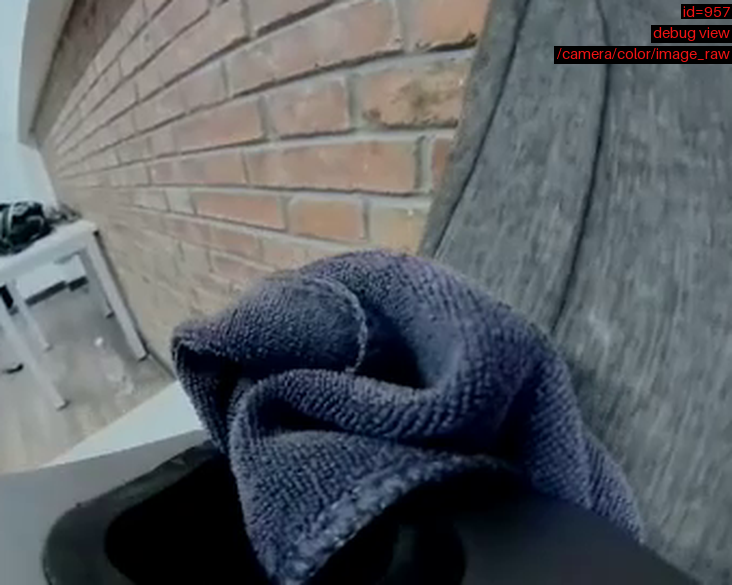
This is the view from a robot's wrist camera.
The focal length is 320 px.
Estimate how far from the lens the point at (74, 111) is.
Approximately 70.8 centimeters.

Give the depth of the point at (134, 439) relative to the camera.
Approximately 26.7 centimeters.

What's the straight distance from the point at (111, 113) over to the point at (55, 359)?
Approximately 170.3 centimeters.

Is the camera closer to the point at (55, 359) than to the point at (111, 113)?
Nope.

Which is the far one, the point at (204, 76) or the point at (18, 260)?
The point at (18, 260).

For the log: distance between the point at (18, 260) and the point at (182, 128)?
Approximately 120.2 centimeters.

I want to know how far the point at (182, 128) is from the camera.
Approximately 42.2 centimeters.

